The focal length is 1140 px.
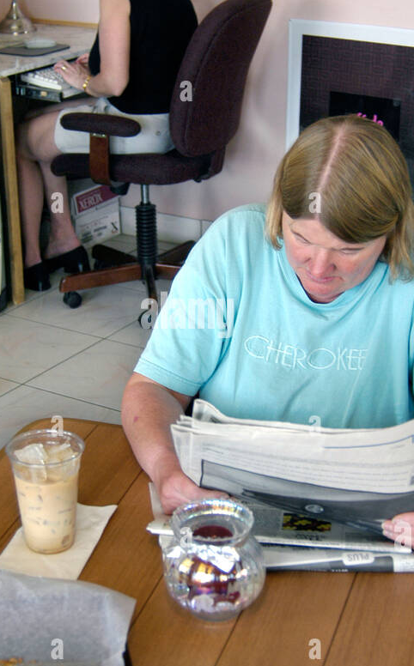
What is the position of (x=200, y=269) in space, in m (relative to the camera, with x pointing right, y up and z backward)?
(-0.01, 0.09, -1.60)

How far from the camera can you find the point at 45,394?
3.17 metres

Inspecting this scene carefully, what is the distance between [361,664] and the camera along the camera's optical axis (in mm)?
1118

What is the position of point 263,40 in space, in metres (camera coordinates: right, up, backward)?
(0.19, 1.01, -3.94)

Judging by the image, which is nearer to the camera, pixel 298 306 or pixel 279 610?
pixel 279 610

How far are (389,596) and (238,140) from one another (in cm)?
308

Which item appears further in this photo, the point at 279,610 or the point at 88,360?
the point at 88,360

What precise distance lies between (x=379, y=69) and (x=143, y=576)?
2.79 m

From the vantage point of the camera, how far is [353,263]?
1513 mm

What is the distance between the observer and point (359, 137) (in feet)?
4.94

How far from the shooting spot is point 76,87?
141 inches

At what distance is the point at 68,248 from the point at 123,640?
9.87 ft

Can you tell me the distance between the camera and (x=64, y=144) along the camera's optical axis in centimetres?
370

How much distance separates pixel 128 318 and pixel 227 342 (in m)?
2.11

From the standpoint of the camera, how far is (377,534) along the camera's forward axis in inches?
50.7

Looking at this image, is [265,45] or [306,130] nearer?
[306,130]

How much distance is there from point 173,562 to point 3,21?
3.47 metres

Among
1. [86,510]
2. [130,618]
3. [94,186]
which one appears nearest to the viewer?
[130,618]

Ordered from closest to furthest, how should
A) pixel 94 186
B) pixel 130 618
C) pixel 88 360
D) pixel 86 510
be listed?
pixel 130 618 < pixel 86 510 < pixel 88 360 < pixel 94 186

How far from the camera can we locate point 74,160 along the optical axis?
3.65 meters

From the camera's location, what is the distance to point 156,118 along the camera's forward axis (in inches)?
140

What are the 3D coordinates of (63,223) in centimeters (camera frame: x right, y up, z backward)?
(-51, 39, -401)

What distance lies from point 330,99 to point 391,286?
2459 mm
